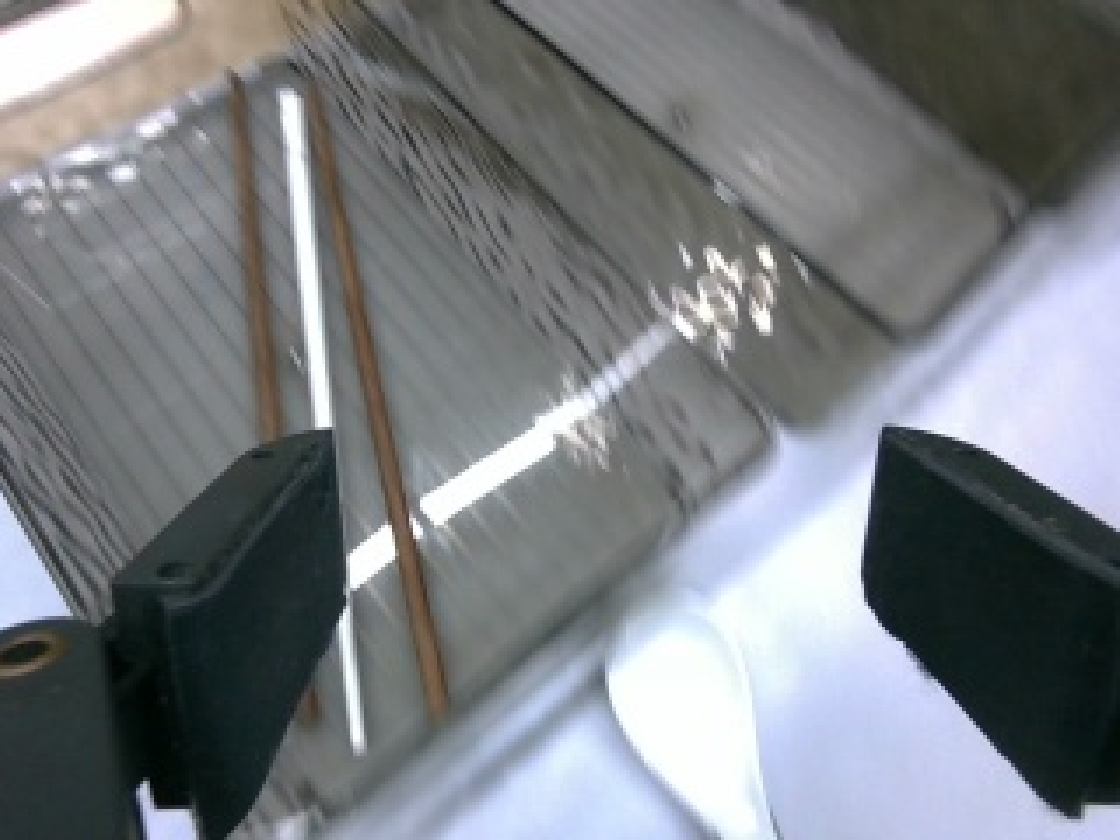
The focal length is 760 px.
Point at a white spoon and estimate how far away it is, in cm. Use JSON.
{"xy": [677, 673], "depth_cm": 24.1}
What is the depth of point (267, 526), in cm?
7.8
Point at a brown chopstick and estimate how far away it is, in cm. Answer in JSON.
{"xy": [407, 554], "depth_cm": 24.5}
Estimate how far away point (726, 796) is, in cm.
22.9
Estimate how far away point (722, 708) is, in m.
0.238
